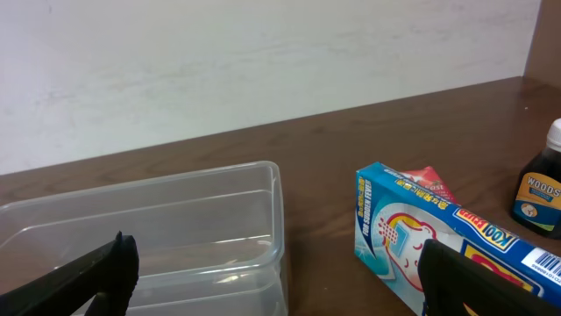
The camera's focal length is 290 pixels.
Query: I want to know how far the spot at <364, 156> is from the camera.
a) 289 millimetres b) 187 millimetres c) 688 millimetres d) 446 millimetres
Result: d
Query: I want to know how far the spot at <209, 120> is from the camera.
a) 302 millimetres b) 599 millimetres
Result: b
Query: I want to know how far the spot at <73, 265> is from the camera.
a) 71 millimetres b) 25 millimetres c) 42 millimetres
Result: a
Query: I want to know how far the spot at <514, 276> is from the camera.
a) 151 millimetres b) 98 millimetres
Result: a
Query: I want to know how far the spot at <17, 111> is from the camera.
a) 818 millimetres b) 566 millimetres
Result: b
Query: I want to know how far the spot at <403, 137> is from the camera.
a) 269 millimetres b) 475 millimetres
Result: b
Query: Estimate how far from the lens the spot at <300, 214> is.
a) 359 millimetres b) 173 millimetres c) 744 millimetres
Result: a
